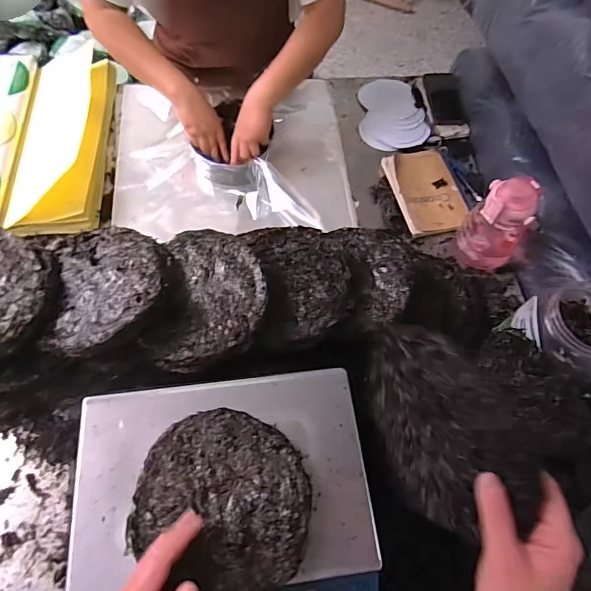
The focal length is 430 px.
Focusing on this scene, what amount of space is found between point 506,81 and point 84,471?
102.0 cm

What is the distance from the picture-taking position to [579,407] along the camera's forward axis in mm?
552

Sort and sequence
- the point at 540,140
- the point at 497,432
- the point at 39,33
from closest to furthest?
the point at 497,432
the point at 540,140
the point at 39,33

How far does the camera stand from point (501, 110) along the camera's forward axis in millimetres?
882

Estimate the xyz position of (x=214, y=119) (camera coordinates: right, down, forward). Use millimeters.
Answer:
(-165, -360, 871)

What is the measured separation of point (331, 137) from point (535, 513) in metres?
0.85

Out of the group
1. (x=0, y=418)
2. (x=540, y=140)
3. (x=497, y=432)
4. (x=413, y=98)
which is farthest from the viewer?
(x=413, y=98)

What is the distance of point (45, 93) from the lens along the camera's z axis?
0.96m

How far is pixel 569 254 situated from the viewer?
29.59 inches

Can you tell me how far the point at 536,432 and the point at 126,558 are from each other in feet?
1.75

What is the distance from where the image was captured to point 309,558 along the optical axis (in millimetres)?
464

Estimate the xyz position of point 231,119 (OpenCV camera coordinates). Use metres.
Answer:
(-0.135, -0.374, 0.905)

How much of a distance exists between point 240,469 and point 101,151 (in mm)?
749

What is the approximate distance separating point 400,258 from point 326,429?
30.0 cm

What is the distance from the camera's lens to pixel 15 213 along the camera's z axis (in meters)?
0.85

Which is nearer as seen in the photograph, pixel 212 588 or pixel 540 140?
pixel 212 588

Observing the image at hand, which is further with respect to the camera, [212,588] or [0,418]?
[0,418]

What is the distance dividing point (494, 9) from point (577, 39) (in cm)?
24.3

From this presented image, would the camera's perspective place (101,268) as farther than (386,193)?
No

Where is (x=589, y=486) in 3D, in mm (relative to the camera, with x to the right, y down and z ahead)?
(372, 242, 539)

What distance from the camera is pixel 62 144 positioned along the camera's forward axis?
0.91 meters

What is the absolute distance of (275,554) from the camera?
0.45 m

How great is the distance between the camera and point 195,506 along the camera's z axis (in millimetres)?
467
